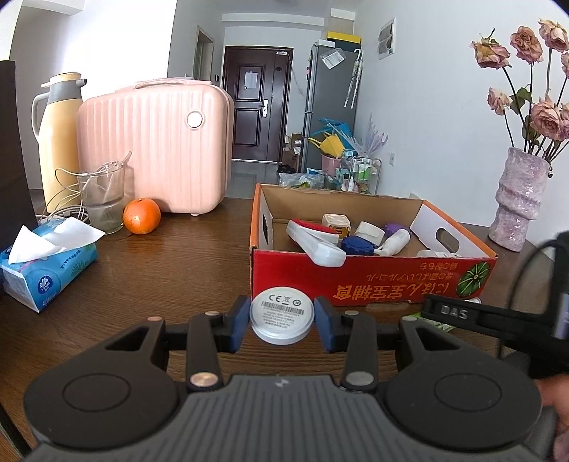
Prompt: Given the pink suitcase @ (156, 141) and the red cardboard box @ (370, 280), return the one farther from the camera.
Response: The pink suitcase

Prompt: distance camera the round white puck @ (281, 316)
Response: 13.2 cm

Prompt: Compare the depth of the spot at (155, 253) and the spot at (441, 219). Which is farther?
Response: The spot at (441, 219)

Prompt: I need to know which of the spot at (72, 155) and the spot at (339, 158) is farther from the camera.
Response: The spot at (339, 158)

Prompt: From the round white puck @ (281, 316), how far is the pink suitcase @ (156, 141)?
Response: 39.0 cm

